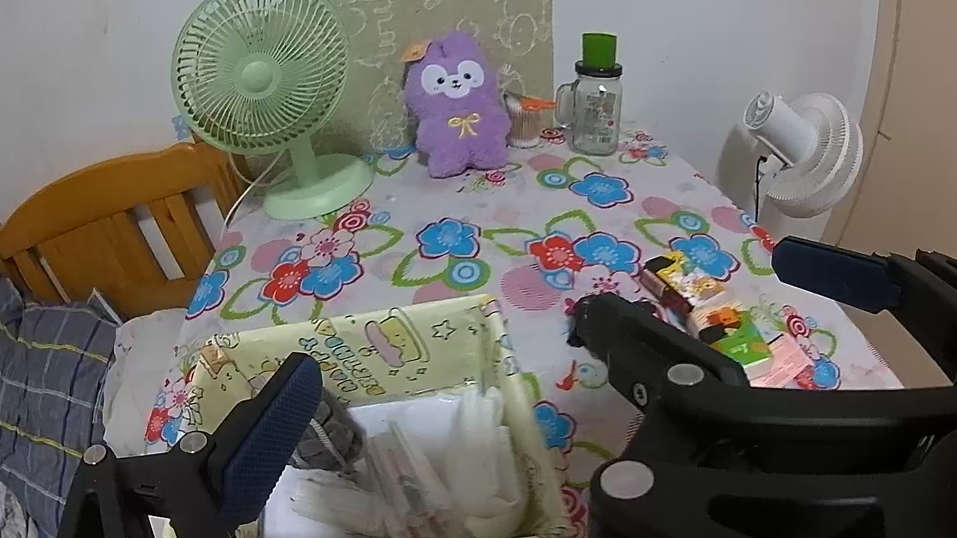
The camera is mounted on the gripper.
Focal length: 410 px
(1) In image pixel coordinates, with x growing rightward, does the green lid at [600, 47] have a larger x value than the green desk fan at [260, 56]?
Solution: yes
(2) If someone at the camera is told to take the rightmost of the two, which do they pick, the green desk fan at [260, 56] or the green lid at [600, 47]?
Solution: the green lid
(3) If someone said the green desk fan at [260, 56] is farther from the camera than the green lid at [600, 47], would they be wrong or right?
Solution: wrong
